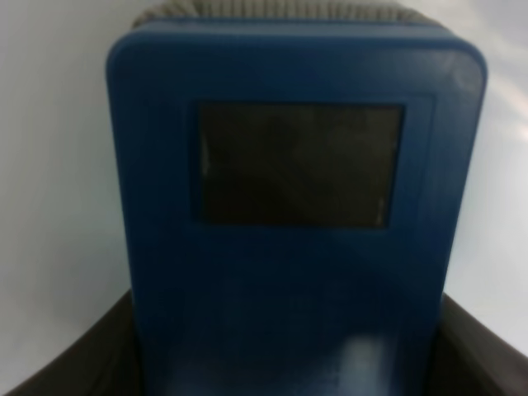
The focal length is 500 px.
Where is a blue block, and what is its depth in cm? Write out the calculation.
Location: (293, 207)
Edges: (123, 207), (459, 207)
Span in pixels = 459 − 123 = 336 px
True span ≈ 5.4 cm
Distance = focal length × true span / span in pixels = 500 × 5.4 / 336 = 8.0 cm
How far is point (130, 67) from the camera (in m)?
0.07
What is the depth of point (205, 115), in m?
0.07
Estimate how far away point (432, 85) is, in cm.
7.3
